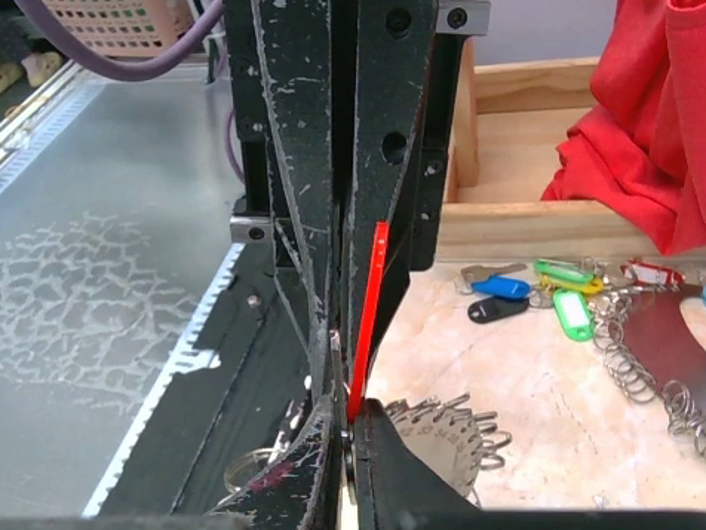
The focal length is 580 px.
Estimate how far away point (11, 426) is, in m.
0.45
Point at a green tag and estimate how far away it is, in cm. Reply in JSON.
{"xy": [573, 312], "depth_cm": 43.5}
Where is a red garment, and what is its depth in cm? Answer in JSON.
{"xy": [688, 21], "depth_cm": 29.1}
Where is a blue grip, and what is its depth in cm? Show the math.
Location: (505, 288)
Edges: (475, 282), (528, 292)
Apparent size = √((528 − 475)² + (292 − 282)²) = 54 px
Actual size ≈ 4.2 cm
Distance = focal length × actual size / apparent size = 580 × 4.2 / 54 = 45.1 cm
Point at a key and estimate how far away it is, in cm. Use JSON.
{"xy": [478, 273], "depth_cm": 48.0}
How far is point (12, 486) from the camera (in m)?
0.42
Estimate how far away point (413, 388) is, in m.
0.42
